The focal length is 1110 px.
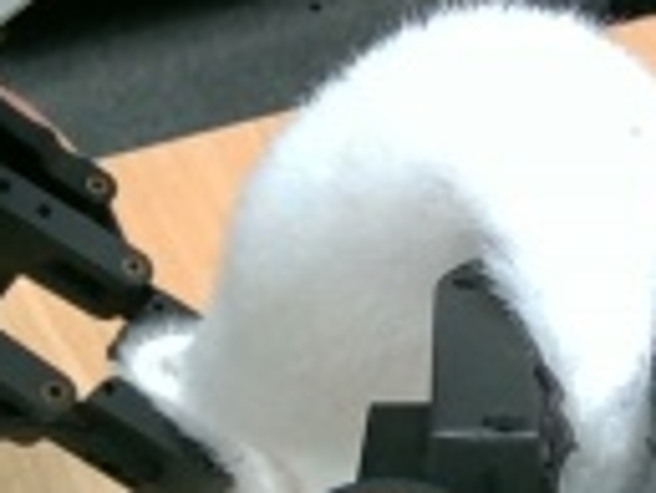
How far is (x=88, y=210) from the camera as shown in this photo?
0.900 feet

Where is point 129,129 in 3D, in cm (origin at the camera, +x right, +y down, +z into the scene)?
(-25.5, -15.5, 152.0)

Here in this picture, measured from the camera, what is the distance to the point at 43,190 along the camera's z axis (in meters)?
0.271

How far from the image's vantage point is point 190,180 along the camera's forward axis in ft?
1.645

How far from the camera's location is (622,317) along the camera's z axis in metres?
0.097

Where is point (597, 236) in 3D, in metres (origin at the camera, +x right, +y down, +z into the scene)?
(0.027, -0.001, 0.107)

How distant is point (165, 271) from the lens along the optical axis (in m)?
0.460

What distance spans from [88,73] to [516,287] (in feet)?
5.125

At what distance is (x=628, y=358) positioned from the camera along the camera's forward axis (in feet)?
0.307

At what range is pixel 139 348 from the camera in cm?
26.9

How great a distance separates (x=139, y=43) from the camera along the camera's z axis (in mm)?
1665

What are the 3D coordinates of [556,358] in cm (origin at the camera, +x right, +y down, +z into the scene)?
(2.0, 1.0, 9.4)

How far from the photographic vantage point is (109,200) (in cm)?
27.6
